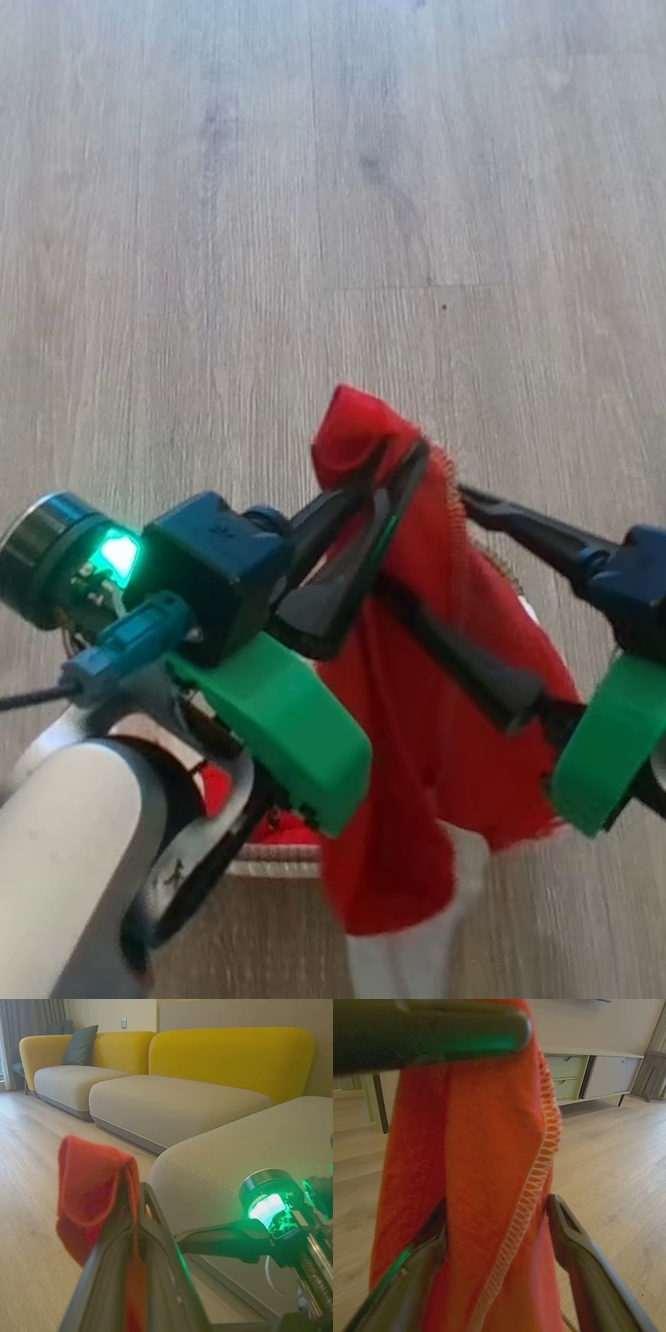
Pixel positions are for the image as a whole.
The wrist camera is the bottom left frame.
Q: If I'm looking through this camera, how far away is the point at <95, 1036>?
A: Somewhere near 2.48m.
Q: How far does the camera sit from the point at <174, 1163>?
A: It's 0.68m away.
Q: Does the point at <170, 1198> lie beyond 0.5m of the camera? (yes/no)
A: Yes
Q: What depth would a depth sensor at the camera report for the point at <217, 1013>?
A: Its depth is about 1.88m.
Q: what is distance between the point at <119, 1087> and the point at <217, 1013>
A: That's roughly 1.04m.
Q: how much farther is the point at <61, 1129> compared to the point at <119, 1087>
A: by 0.30m
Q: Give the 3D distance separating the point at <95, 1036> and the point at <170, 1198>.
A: Estimated: 2.45m.
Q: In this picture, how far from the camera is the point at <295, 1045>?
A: I'd say 1.41m.
